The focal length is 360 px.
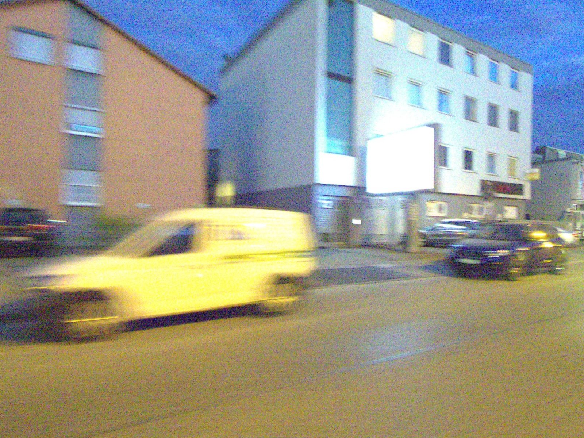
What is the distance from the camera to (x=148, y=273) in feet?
16.2

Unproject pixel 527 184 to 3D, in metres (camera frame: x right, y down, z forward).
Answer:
(18.22, -2.52, 28.45)

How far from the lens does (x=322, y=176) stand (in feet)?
58.8

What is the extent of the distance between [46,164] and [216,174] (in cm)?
1899

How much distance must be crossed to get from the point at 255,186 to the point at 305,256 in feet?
58.2

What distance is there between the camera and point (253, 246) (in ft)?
19.2

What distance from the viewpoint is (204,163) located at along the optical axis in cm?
1893

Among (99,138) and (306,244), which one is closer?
(306,244)

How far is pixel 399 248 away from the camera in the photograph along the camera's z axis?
17766 mm

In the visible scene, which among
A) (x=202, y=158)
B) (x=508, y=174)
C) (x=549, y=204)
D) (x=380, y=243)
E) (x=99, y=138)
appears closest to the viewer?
(x=99, y=138)

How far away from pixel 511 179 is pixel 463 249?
20079mm

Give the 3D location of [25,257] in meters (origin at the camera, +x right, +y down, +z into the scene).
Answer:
(-8.67, 1.20, 11.40)

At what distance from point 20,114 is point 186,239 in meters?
13.1

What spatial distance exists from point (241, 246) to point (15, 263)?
8.31 m

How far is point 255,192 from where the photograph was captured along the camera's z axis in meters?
23.9

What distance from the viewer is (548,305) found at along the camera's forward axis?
22.5 ft

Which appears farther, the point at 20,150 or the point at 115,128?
the point at 115,128

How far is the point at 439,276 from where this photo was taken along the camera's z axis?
1098 centimetres

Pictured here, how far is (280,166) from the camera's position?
21140 millimetres

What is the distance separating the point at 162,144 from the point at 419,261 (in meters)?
13.0

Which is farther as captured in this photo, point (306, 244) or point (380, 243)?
point (380, 243)

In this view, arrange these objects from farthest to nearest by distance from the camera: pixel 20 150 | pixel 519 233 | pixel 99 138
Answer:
pixel 99 138 → pixel 20 150 → pixel 519 233

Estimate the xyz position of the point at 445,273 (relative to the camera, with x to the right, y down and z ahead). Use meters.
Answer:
(4.89, 1.67, 11.62)
